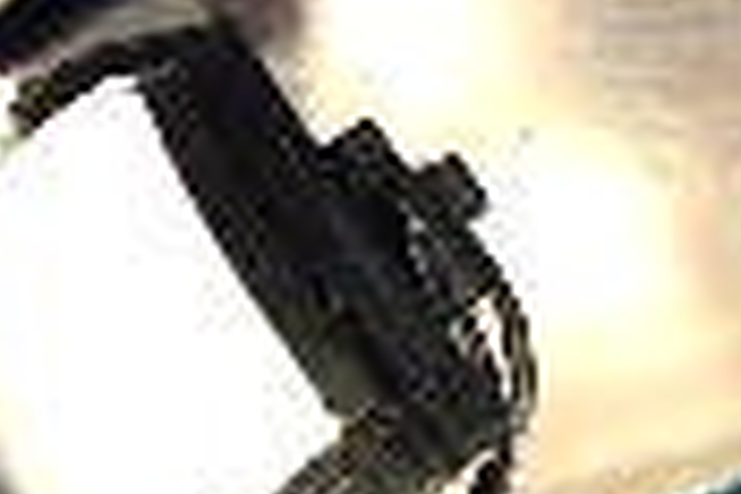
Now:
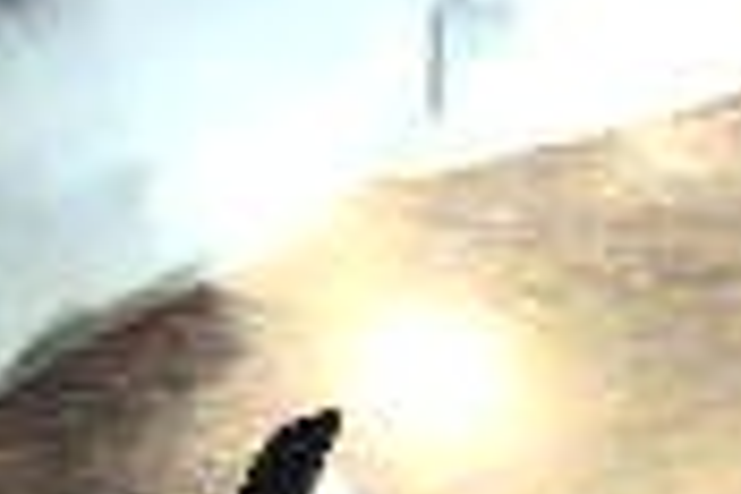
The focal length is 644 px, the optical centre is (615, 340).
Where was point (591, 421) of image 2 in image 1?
[561, 50]
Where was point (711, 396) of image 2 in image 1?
[705, 61]
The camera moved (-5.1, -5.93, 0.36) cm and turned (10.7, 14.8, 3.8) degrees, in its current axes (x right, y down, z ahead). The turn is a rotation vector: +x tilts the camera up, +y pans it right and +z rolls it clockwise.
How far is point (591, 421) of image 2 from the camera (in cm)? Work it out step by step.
In image 1: (561, 50)
Lens distortion: too large to triangulate
Depth: about 14.9 cm
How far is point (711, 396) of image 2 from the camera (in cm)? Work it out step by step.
In image 1: (705, 61)
Lens distortion: too large to triangulate
Depth: about 17.6 cm
